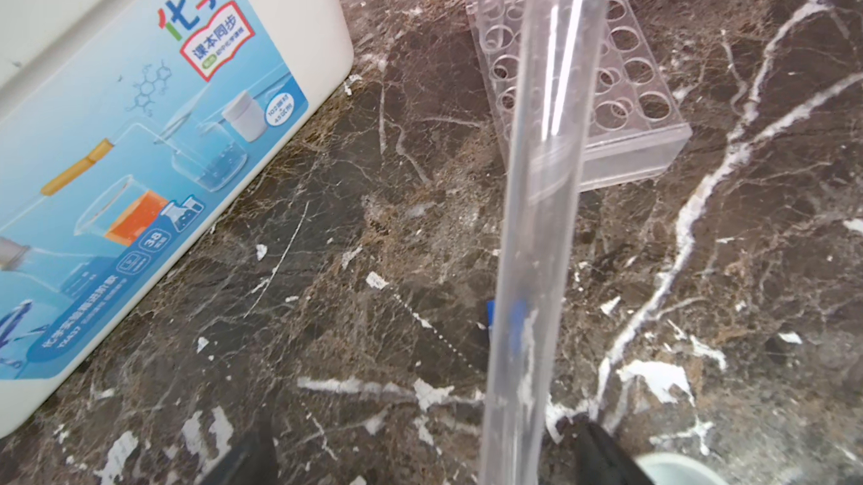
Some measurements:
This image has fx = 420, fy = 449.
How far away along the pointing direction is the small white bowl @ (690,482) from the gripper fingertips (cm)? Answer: 2.4 centimetres
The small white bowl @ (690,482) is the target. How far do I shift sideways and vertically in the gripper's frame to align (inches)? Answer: right 3.6 inches, down 2.1 inches
